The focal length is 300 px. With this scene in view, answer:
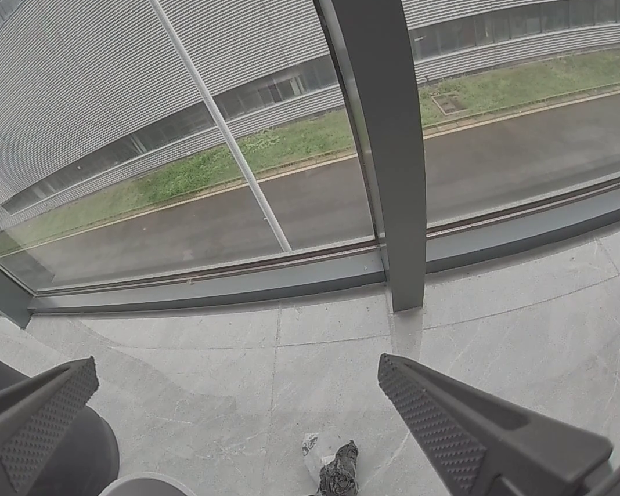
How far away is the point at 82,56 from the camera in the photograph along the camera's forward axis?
0.334 m

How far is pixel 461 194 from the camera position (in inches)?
23.69

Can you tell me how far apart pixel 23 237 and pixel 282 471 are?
0.965 meters

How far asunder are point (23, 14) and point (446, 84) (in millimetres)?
734

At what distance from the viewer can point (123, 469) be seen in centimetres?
52.5

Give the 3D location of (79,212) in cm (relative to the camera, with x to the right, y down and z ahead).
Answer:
(-56.3, -7.7, 59.1)

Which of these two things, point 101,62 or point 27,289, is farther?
point 27,289

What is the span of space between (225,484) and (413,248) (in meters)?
0.551

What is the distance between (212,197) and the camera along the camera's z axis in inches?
22.63

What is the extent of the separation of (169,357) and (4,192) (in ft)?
2.126

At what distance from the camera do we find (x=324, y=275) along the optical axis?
26.77 inches

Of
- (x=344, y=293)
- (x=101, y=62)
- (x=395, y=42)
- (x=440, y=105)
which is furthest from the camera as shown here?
(x=344, y=293)

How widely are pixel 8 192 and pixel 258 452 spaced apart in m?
0.882

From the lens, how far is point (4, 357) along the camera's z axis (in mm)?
801

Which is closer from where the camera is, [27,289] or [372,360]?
[372,360]

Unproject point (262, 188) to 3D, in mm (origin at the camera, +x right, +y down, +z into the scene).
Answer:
(-89, -115, 563)

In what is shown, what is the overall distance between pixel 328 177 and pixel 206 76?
0.277 metres

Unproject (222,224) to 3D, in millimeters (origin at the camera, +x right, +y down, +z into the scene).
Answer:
(-191, -51, 633)

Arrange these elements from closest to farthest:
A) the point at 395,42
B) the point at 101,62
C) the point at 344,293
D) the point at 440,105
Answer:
the point at 395,42
the point at 101,62
the point at 440,105
the point at 344,293

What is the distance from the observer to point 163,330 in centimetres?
75.0

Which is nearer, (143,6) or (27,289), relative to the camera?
(143,6)

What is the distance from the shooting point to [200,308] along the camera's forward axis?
2.523 ft

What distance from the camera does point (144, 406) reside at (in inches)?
24.42
